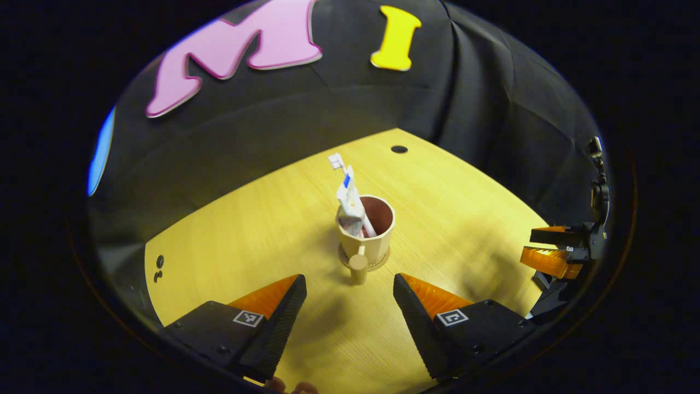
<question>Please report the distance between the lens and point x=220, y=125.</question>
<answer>Looks like 23.9cm.</answer>
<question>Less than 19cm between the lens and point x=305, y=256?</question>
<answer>no</answer>
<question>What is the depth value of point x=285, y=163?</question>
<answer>I'd say 43.4cm.</answer>
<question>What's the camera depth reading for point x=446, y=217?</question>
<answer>Roughly 32.9cm.</answer>
